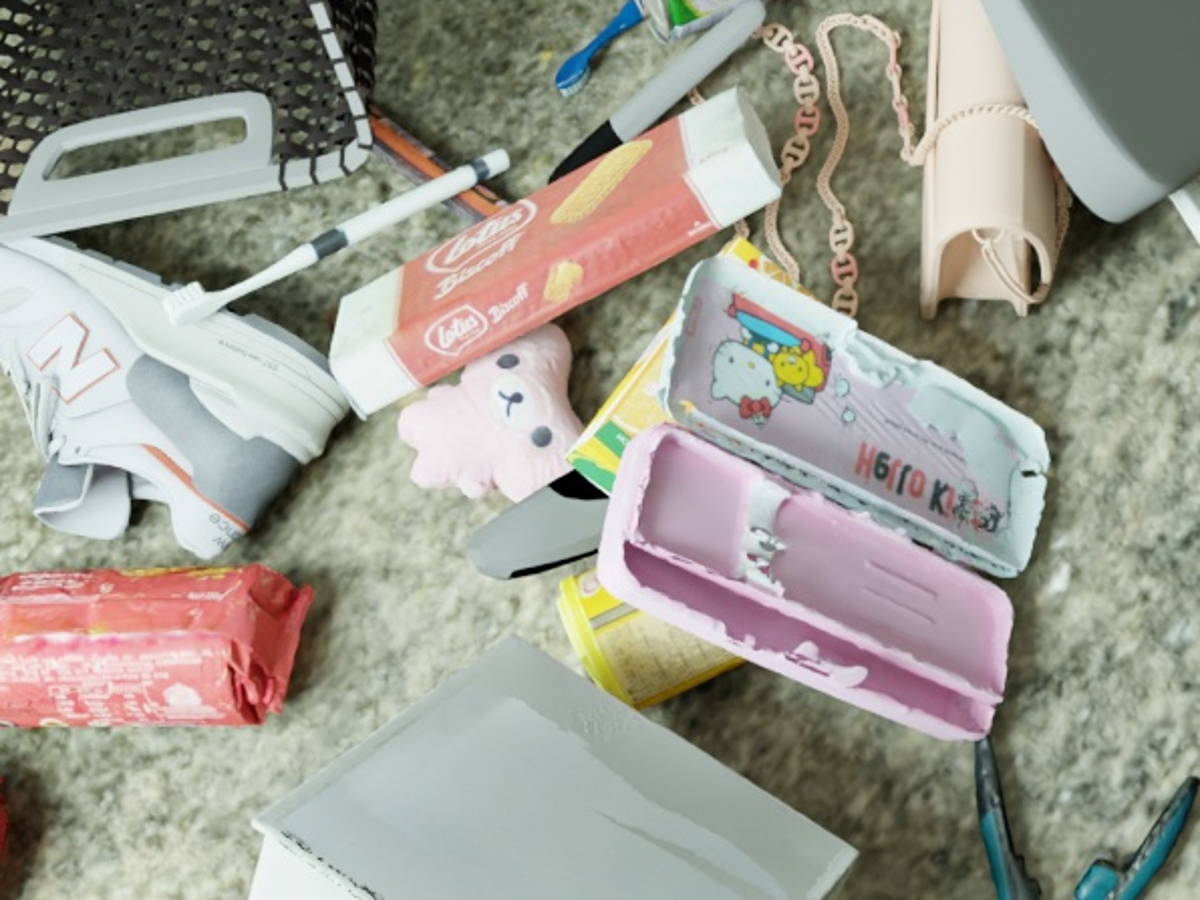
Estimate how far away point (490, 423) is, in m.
0.83
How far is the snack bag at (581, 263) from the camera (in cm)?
85.5
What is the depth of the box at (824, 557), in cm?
77.2
